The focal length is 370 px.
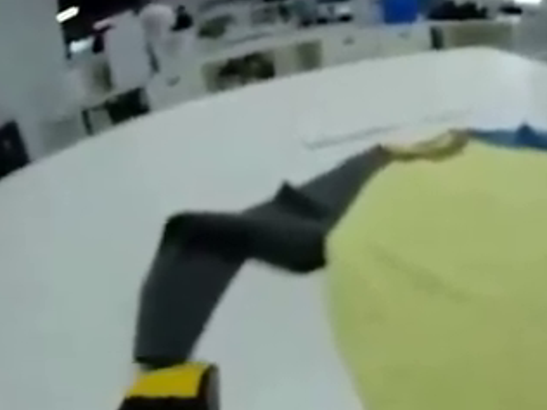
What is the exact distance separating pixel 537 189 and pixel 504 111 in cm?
27.2

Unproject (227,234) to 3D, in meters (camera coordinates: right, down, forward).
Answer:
(-0.045, 0.027, 0.351)

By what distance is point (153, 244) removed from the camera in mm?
400

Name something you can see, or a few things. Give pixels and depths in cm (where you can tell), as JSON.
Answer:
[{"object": "thin pale strip", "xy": [360, 125], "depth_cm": 55.3}, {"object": "white table", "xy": [16, 312]}, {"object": "grey sleeve", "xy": [215, 262], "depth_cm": 33.8}]

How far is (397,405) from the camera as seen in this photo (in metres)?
0.175

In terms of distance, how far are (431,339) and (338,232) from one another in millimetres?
140

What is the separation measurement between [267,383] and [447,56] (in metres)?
1.078

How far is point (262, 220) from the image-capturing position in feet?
1.148

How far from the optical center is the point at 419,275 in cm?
25.2

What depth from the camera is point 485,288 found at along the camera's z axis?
221mm

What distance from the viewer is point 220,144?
2.071 ft

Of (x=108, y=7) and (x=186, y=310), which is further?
(x=108, y=7)

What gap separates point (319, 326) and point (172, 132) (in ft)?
2.180

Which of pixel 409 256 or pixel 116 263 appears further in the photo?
pixel 116 263

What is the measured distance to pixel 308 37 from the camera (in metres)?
2.274

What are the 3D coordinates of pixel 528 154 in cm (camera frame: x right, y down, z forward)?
(29.6, -6.3, 35.6)

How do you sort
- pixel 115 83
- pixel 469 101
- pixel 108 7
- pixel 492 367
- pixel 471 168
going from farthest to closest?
pixel 108 7
pixel 115 83
pixel 469 101
pixel 471 168
pixel 492 367

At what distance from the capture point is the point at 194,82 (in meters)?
2.185
